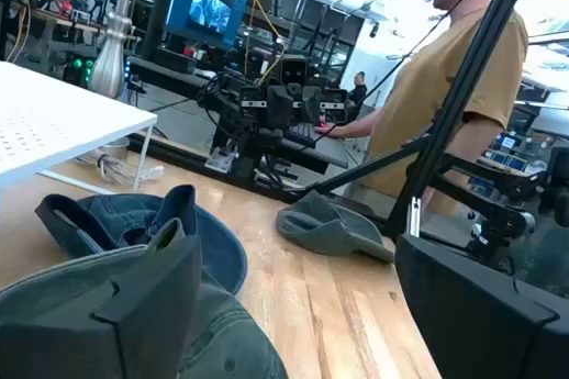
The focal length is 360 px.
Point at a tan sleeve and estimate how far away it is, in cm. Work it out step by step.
Pixel: (494, 93)
Edge pixels: (486, 116), (524, 28)
Size in pixels = √((524 − 486)² + (116 − 28)²) = 96 px
Real size ≈ 20.4 cm
Depth = focal length × real size / size in pixels = 360 × 20.4 / 96 = 76.5 cm
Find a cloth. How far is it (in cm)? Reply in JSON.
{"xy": [426, 76], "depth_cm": 85.2}
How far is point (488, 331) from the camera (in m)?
0.069
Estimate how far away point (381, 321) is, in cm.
46.1
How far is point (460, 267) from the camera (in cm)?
8.0
